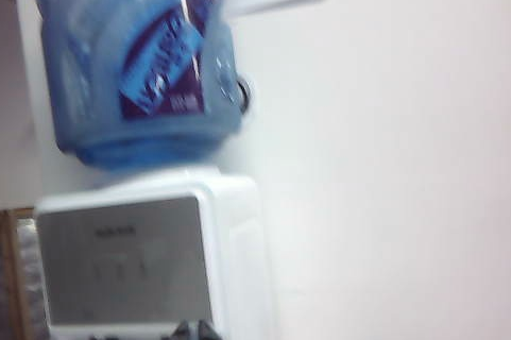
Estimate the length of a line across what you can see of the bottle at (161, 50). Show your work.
True span ≈ 27.3 cm
Endpoints: (46, 66), (230, 41)
Apparent span = √((230 − 46)² + (66 − 41)²) = 186 px
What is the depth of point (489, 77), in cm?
67.3
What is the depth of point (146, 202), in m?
0.578
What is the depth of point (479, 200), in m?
0.688
